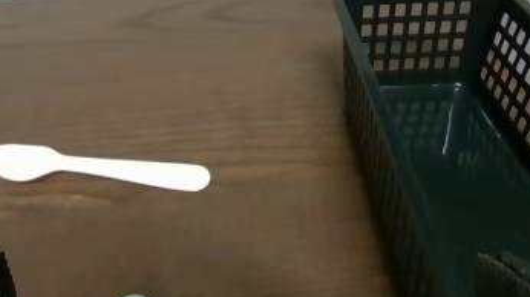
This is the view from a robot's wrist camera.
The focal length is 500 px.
Q: To bring the white handle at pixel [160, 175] and the gripper together by moving only the white handle, which way should it go in the camera view: right or left? Format: JSON
A: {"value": "right"}
Q: Bucketing x into two bins where bin 0 is the left half, which does the white handle fall in, column 0 or column 1? Format: JSON
A: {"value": "column 0"}
